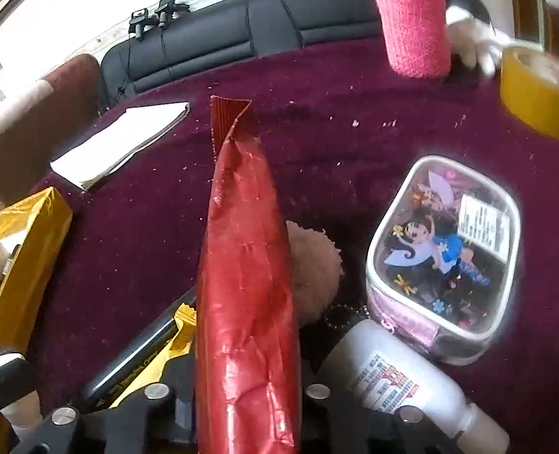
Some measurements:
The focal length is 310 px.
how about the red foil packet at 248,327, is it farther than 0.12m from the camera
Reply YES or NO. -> NO
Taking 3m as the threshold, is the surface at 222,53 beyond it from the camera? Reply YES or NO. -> NO
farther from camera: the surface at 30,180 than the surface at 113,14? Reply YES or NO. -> NO
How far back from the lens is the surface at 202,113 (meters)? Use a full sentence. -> Relative to the camera, the surface at 202,113 sits at a depth of 0.341m.
